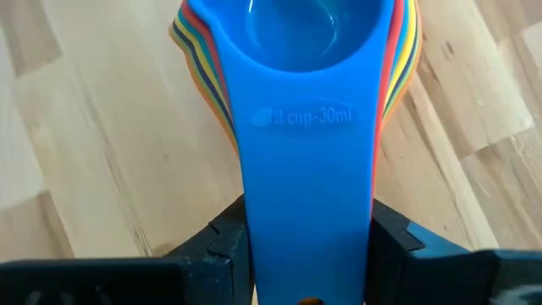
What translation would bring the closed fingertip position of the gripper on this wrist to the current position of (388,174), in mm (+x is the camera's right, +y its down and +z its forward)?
(51, -7, 42)

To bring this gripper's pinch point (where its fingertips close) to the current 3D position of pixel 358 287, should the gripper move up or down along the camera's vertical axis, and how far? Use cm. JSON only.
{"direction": "down", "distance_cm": 2.1}

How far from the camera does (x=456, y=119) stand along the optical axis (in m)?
0.150

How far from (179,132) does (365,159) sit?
4.69 inches

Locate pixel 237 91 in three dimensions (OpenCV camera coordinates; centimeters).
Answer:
(-1.0, -1.6, 6.9)

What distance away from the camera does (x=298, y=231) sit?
2.97 inches

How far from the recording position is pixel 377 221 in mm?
76

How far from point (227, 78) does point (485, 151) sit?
149mm

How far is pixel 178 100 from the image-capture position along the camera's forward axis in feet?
0.524

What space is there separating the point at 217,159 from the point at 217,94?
0.266 feet

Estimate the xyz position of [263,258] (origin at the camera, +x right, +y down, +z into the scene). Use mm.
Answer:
(-4, 30, 78)

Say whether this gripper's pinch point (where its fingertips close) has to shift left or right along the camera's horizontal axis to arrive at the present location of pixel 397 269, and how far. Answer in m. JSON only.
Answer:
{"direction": "right", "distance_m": 0.017}

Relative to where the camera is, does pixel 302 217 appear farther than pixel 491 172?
No

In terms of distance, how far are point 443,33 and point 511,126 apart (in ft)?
0.205

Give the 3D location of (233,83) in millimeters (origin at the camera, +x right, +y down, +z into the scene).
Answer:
(-11, -17, 69)

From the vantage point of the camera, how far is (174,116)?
0.523 ft

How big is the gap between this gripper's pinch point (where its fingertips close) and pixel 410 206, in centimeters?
7.5

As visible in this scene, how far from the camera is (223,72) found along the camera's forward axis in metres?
0.070

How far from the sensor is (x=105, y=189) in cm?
16.1

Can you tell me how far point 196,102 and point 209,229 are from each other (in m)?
0.104

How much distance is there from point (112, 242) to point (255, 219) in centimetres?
12.9

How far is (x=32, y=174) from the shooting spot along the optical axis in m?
0.164

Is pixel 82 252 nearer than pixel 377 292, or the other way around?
pixel 377 292

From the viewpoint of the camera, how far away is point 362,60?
2.62 inches

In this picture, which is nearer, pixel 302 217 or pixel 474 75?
pixel 302 217
